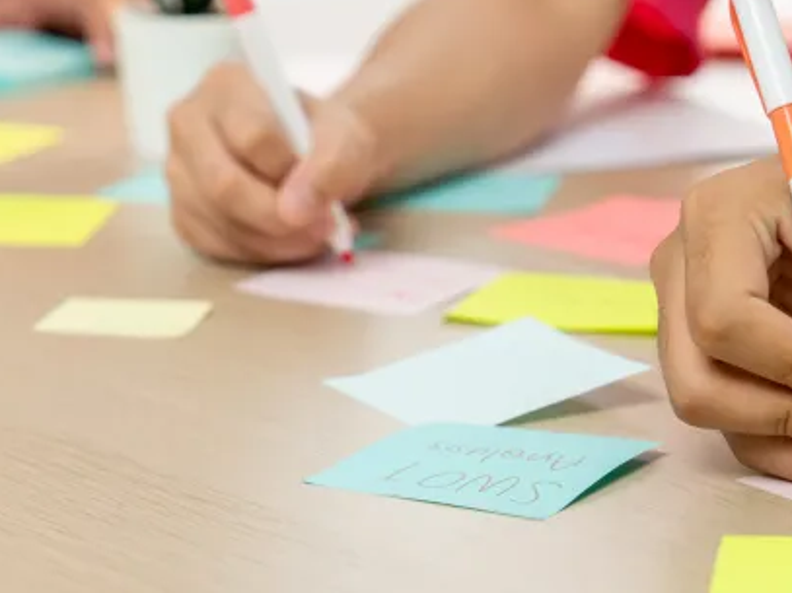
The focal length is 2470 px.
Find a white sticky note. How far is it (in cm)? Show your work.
Pixel: (489, 376)
Edges: (333, 387), (648, 368)
Apparent span = √((648 − 333)² + (387 − 368)²) = 316 px
Physical span ≈ 8.9 cm
Distance from the camera = focal length × physical span ÷ apparent span = 2470 × 8.9 ÷ 316 = 69.6 cm
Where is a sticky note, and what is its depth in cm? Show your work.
Pixel: (485, 467)
Edges: (310, 479), (652, 448)
Apparent span = √((652 − 310)² + (479 − 448)²) = 343 px
Physical span ≈ 9.0 cm
Distance from the camera = focal length × physical span ÷ apparent span = 2470 × 9.0 ÷ 343 = 64.8 cm
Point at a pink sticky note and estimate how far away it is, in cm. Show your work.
Pixel: (374, 282)
Edges: (238, 286), (501, 273)
Apparent span = √((501 − 238)² + (286 − 273)²) = 263 px
Physical span ≈ 8.5 cm
Distance from the camera = focal length × physical span ÷ apparent span = 2470 × 8.5 ÷ 263 = 79.8 cm
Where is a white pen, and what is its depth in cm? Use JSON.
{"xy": [271, 78], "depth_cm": 83.2}
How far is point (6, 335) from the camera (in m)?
0.747
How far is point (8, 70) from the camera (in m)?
1.168
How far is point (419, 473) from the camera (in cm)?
64.0
